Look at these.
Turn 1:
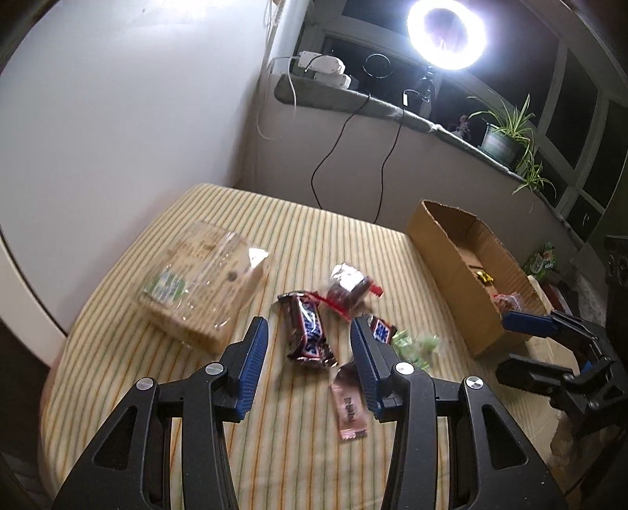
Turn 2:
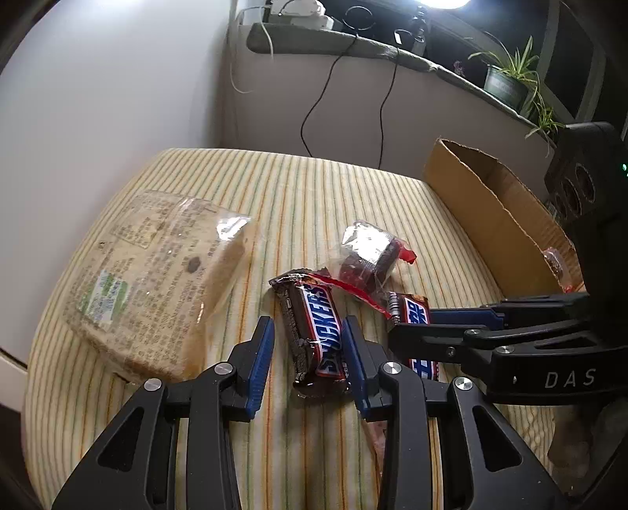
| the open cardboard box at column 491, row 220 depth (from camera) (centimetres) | 19 |
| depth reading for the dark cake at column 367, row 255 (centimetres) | 15 |
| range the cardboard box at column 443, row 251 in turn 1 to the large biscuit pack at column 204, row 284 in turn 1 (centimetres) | 29 |
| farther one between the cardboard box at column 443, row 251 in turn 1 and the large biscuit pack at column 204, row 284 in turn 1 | cardboard box |
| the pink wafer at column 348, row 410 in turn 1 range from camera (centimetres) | 15 |
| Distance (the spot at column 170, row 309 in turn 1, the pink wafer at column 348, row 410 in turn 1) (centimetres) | 15 |
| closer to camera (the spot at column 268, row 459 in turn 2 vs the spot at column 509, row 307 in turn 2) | spot at column 268, row 459 in turn 2 |
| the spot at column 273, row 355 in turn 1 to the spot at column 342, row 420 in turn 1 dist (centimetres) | 7 |
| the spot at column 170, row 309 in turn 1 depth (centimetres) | 15 |
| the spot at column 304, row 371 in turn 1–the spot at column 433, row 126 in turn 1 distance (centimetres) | 64 |
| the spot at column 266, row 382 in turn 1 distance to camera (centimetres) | 16 |
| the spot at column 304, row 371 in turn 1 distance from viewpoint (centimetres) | 18 |
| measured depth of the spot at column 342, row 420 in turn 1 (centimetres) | 15 |
